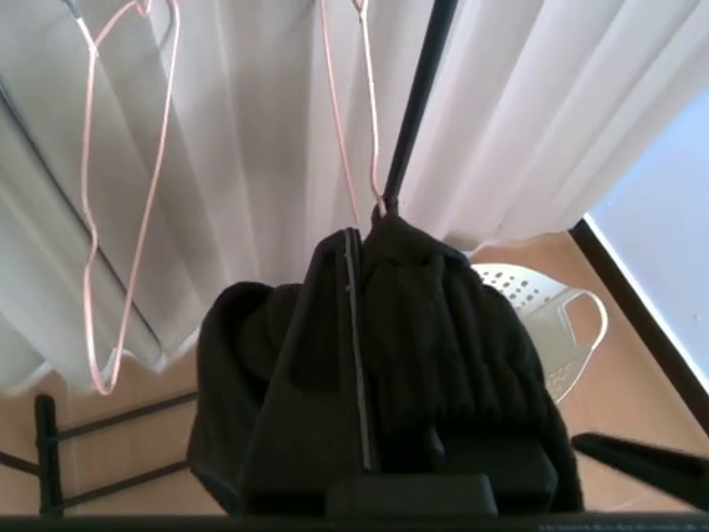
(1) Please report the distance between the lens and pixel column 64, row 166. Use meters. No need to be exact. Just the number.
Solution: 0.69
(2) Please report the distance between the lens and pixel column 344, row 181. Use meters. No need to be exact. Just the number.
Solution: 1.09
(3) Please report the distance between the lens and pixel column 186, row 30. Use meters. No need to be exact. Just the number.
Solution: 0.61
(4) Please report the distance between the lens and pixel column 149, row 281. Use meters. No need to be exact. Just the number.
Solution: 1.03
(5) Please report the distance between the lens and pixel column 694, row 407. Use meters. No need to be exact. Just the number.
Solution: 1.42
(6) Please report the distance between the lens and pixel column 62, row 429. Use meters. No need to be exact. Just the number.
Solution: 1.20
